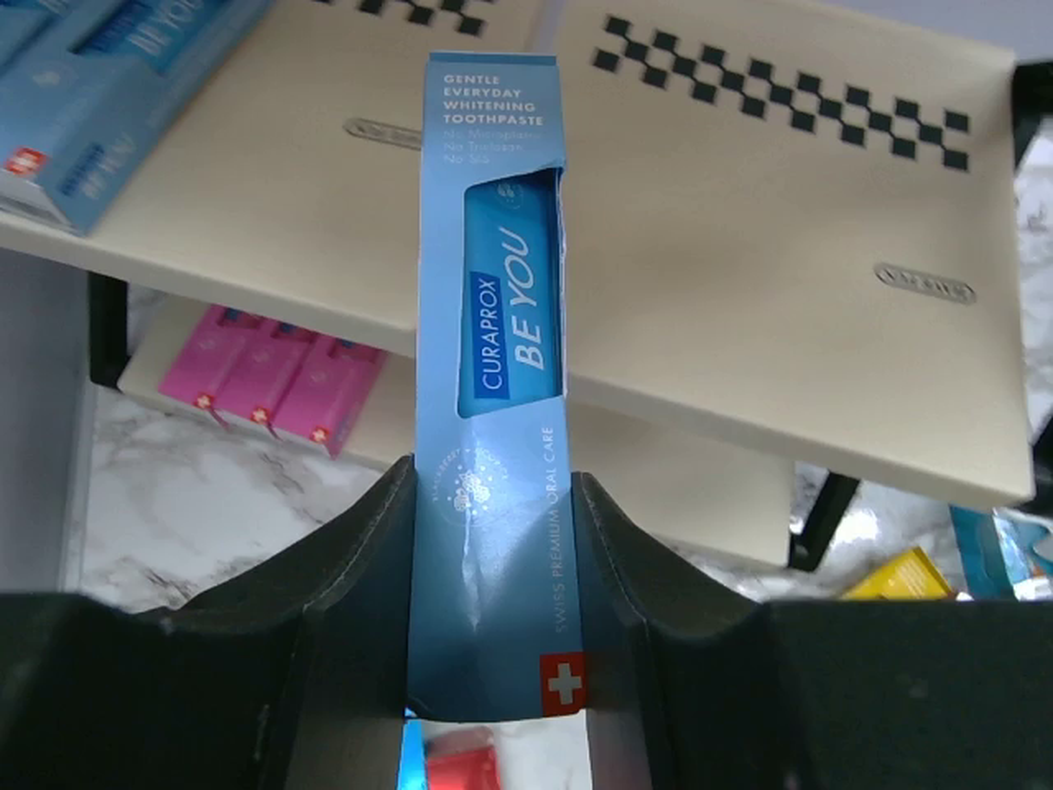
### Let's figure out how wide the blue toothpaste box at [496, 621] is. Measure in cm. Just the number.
3.2

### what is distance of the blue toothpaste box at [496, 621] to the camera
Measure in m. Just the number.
0.121

